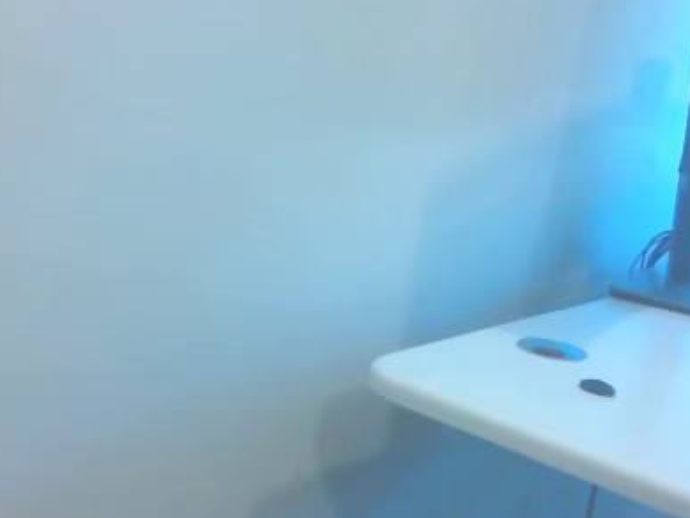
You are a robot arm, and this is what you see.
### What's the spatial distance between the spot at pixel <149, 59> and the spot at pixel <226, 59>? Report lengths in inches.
Looks like 3.0 in.

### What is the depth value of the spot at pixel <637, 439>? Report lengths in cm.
Depth: 90.1 cm.

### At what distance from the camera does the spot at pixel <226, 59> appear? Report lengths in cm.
Approximately 83.6 cm.

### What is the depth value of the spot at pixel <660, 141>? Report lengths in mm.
The depth is 1510 mm.

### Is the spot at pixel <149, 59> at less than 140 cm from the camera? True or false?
True

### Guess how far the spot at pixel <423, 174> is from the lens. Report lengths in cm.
It's roughly 109.1 cm from the lens.

